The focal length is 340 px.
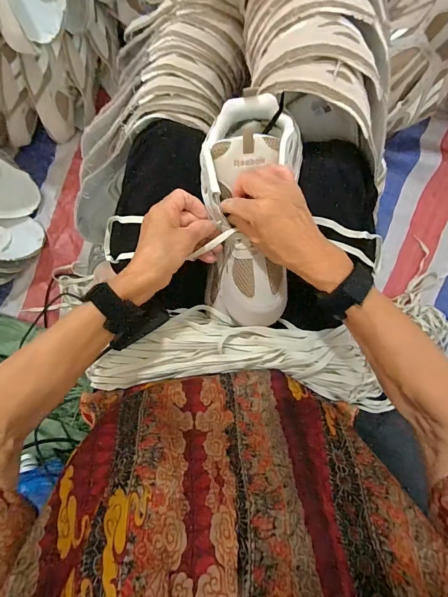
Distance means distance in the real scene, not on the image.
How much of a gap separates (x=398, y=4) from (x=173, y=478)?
2.574 ft

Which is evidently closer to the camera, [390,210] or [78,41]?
[78,41]

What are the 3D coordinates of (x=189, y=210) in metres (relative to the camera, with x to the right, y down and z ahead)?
(-0.039, -0.099, 0.382)

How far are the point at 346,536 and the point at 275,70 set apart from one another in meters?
0.443

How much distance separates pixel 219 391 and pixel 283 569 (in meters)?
0.163

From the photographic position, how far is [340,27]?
366 millimetres

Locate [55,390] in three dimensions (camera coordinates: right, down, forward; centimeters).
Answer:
(-15.1, 8.3, 30.6)

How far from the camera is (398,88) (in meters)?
0.582

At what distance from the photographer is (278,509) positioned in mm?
230

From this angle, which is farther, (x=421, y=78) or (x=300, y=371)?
(x=421, y=78)

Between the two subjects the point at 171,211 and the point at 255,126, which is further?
the point at 255,126

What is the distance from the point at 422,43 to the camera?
54.8 centimetres

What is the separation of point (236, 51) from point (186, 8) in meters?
0.083

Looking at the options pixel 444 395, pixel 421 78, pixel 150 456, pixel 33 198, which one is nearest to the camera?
pixel 150 456

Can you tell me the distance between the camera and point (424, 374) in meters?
0.310

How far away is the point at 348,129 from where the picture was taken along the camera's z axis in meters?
0.442

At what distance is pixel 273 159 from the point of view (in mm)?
373

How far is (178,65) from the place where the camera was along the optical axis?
465mm

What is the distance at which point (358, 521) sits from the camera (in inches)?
8.83

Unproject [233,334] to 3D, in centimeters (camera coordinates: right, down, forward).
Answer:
(1.2, 4.4, 41.1)

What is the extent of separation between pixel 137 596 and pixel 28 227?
2.292 feet

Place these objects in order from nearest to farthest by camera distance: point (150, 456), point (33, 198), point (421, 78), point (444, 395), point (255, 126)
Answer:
point (150, 456) < point (444, 395) < point (255, 126) < point (421, 78) < point (33, 198)

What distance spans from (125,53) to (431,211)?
647mm
